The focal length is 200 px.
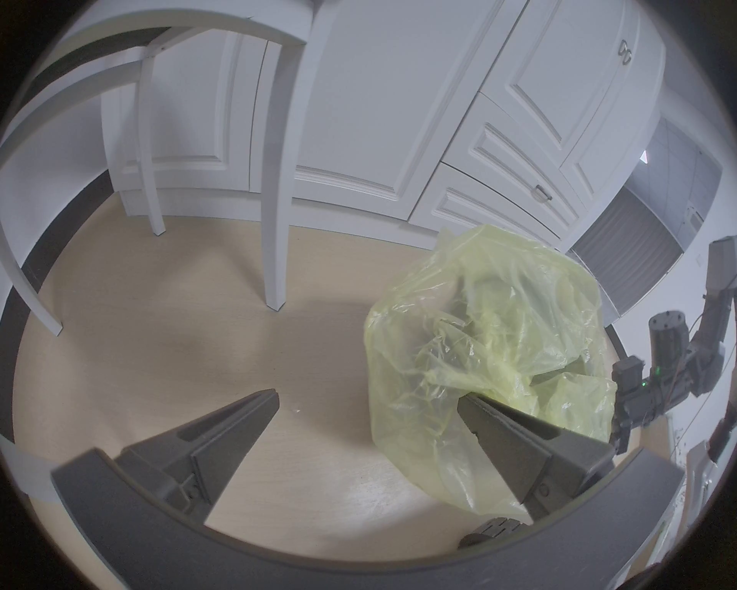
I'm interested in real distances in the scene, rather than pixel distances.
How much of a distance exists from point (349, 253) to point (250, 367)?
0.34 metres

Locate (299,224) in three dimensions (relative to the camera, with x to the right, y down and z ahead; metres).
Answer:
(-0.179, -0.186, 0.486)

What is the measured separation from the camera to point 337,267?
1.458ft

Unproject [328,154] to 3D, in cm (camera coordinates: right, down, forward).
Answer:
(-8.3, -29.0, 35.2)

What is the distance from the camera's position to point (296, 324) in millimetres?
327

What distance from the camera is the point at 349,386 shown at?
29.2 centimetres

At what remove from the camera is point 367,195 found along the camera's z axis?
444mm

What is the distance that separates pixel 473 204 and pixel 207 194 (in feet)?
2.27

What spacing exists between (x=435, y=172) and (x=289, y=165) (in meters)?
0.38

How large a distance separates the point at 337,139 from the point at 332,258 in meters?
0.26

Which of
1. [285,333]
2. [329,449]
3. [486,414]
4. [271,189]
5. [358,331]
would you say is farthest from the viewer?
[358,331]

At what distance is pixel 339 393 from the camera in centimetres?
28.0

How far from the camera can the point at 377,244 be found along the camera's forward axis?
55.9cm

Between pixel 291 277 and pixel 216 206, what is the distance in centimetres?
27.7

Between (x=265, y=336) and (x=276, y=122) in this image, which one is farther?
(x=265, y=336)

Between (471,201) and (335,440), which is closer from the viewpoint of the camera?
(335,440)

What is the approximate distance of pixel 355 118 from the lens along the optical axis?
301 mm

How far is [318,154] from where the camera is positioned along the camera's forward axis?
348 mm

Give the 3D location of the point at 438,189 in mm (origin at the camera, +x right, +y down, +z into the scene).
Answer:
(179, -269, 453)

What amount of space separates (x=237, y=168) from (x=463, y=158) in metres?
0.50

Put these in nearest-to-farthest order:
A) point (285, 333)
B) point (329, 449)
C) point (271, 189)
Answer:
point (271, 189) < point (329, 449) < point (285, 333)

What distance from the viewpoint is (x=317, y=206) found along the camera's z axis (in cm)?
45.1
